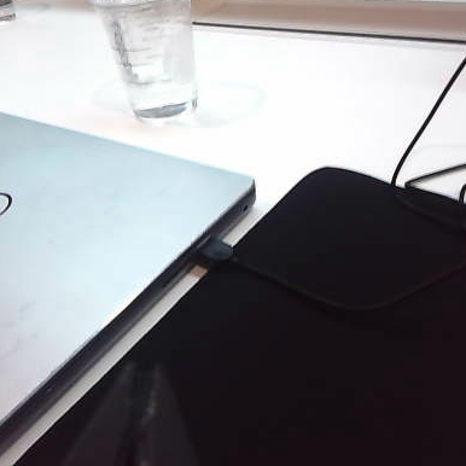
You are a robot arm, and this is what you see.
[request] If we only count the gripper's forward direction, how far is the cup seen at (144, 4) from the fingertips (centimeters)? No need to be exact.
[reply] 39 centimeters forward.
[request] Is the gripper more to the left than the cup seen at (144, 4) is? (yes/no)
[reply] no
